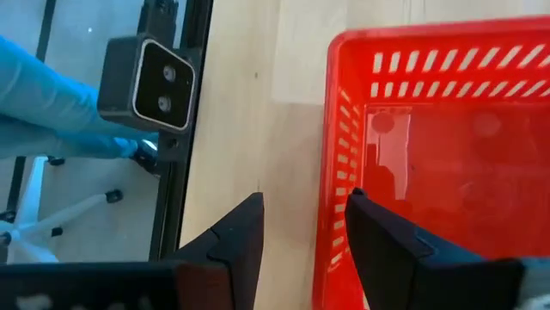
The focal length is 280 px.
Operator: In which lateral direction, left or right, does the red basket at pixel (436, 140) sit relative to the gripper?
[a] right
[b] left
Robot: [a]
Operator: how far till the fingertips are even with the red basket
[a] 8.7 inches
[b] 3.1 inches
[c] 5.2 inches
[d] 1.8 inches
Robot: [d]
